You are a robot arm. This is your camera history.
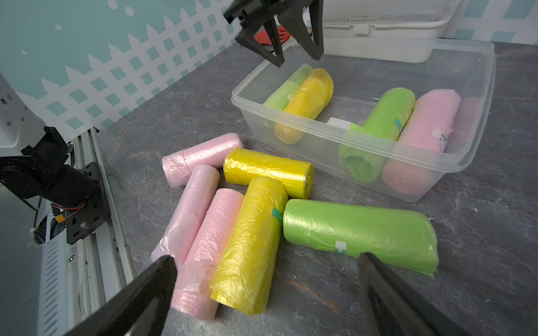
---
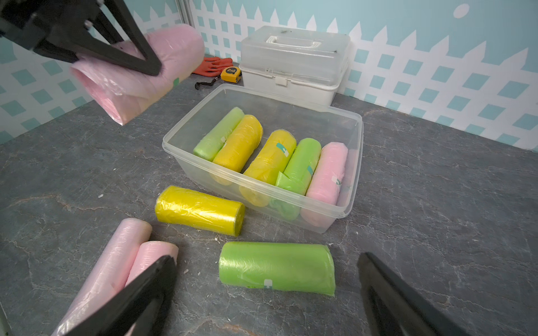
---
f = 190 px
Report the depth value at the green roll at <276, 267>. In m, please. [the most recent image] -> 0.232
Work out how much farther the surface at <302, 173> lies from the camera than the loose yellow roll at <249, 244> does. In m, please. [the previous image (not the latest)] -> 0.042
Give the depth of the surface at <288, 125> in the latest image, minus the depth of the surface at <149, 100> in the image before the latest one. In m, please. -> -0.195
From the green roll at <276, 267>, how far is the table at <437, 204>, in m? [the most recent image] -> 0.306
